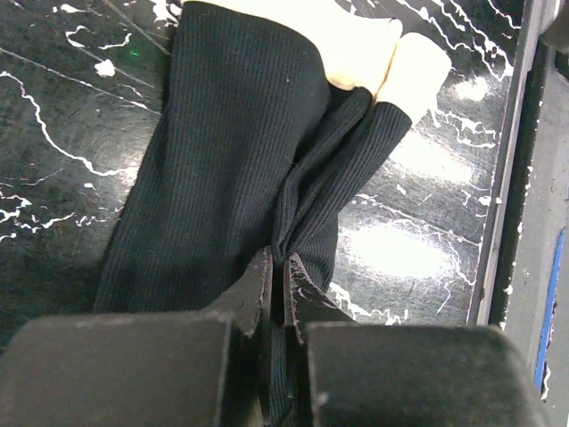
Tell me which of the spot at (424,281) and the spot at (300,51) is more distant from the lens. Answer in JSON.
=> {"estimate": "spot at (424,281)"}
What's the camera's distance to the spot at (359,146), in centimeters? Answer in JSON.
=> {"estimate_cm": 15.2}
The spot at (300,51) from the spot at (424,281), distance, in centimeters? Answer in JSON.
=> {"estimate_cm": 16.0}
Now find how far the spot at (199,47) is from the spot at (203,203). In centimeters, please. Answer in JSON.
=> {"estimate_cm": 6.1}
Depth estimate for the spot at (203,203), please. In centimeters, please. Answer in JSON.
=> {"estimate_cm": 14.1}
